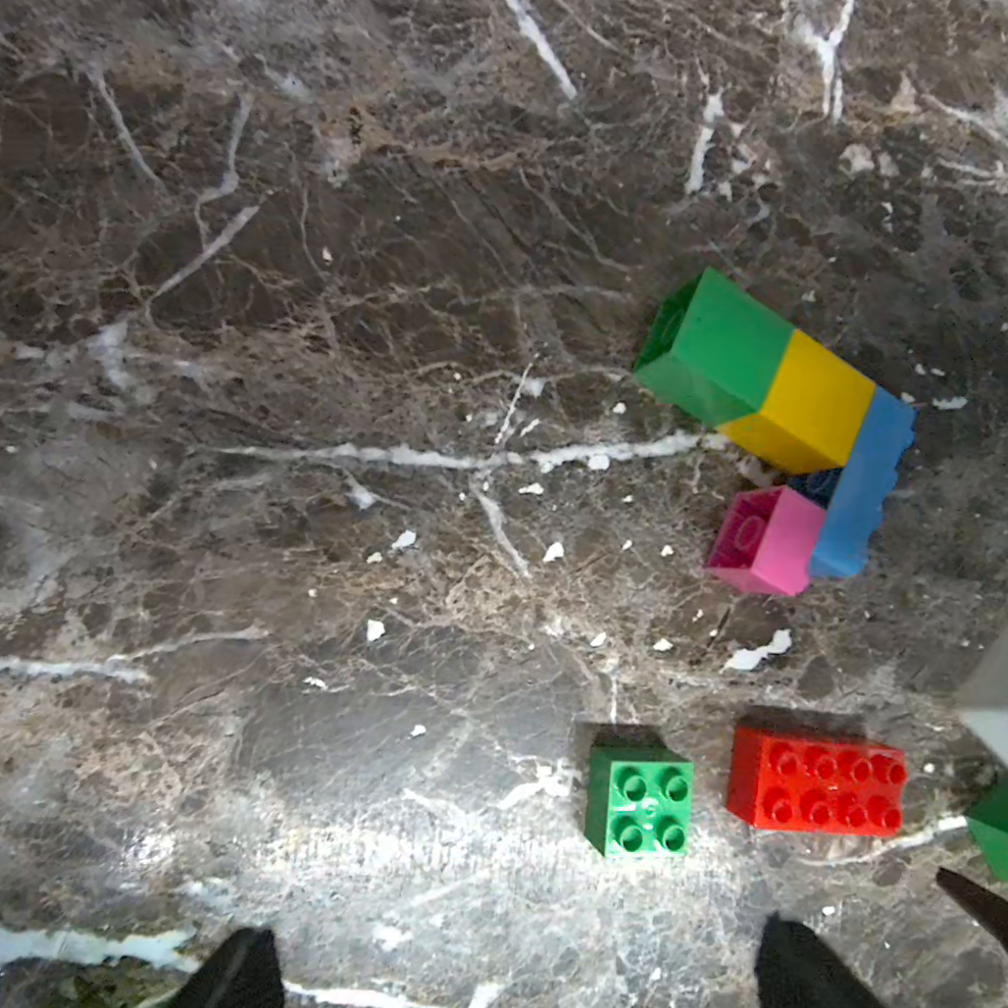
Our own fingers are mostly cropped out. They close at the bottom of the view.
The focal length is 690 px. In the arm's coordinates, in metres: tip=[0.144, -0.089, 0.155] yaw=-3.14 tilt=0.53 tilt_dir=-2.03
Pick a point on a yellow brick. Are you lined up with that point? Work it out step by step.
Yellow brick: at (801, 432)
Spot straight below the gripper: (399, 722)
Gap right in the picture ≈ 0.135 m
Gap up in the picture ≈ 0.094 m
Picture right, in the arm's axes = (cos(yaw), sin(yaw)) = (cos(-3.14), sin(-3.14)) = (-1.000, -0.002)
Picture up, in the arm's axes = (-sin(yaw), cos(yaw)) = (0.002, -1.000)
Move = gap right × picture right + gap up × picture up = 0.135 × (-1.000, -0.002) + 0.094 × (0.002, -1.000) = (-0.135, -0.094) m
Target = tip + move = (0.144, -0.089) + (-0.135, -0.094) = (0.009, -0.183) m
Length of the move = √((-0.135)² + (-0.094)²) = 0.165 m
Lined up (within 0.02 m)? 0.165 ≥ 0.02, so no
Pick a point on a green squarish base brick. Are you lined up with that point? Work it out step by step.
Green squarish base brick: at (638, 784)
Spot straight below the gripper: (399, 722)
Gap right in the picture ≈ 0.080 m
Gap up in the picture ≈ -0.020 m
Picture right, in the arm's axes = (cos(yaw), sin(yaw)) = (cos(-3.14), sin(-3.14)) = (-1.000, -0.002)
Picture up, in the arm's axes = (-sin(yaw), cos(yaw)) = (0.002, -1.000)
Move = gap right × picture right + gap up × picture up = 0.080 × (-1.000, -0.002) + (-0.020) × (0.002, -1.000) = (-0.080, 0.020) m
Target = tip + move = (0.144, -0.089) + (-0.080, 0.020) = (0.064, -0.069) m
Length of the move = √((-0.080)² + 0.020²) = 0.082 m
Lined up (within 0.02 m)? 0.082 ≥ 0.02, so no
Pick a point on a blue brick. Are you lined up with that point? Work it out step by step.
Blue brick: at (868, 473)
Spot straight below the gripper: (399, 722)
Gap right in the picture ≈ 0.163 m
Gap up in the picture ≈ 0.081 m
Picture right, in the arm's axes = (cos(yaw), sin(yaw)) = (cos(-3.14), sin(-3.14)) = (-1.000, -0.002)
Picture up, in the arm's axes = (-sin(yaw), cos(yaw)) = (0.002, -1.000)
Move = gap right × picture right + gap up × picture up = 0.163 × (-1.000, -0.002) + 0.081 × (0.002, -1.000) = (-0.163, -0.081) m
Target = tip + move = (0.144, -0.089) + (-0.163, -0.081) = (-0.019, -0.170) m
Length of the move = √((-0.163)² + (-0.081)²) = 0.182 m
Lined up (within 0.02 m)? 0.182 ≥ 0.02, so no
